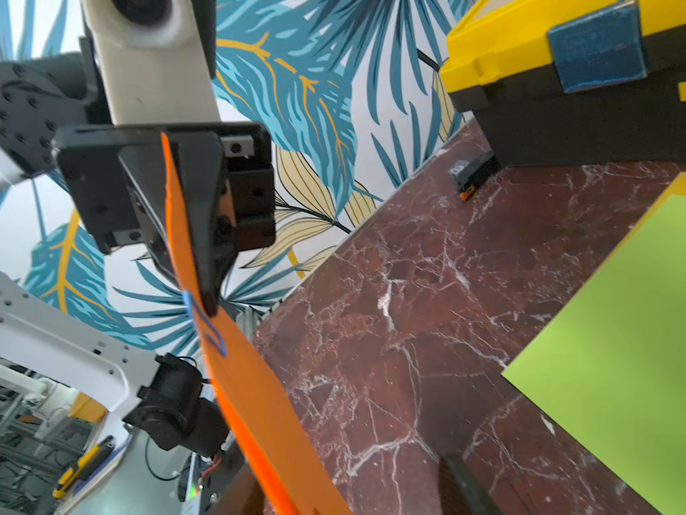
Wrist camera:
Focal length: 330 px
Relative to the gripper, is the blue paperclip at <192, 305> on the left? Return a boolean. True
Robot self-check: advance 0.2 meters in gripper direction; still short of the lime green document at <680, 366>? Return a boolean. False
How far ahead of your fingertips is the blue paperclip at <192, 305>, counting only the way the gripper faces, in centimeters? 2.5 centimeters from the fingertips.
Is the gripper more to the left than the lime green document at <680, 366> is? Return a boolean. True
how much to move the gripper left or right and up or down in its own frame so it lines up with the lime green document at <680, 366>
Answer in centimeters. The gripper should go 22.0 centimeters to the right and 6.0 centimeters down.
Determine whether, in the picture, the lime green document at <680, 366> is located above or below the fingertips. In the picture, the lime green document at <680, 366> is above the fingertips.
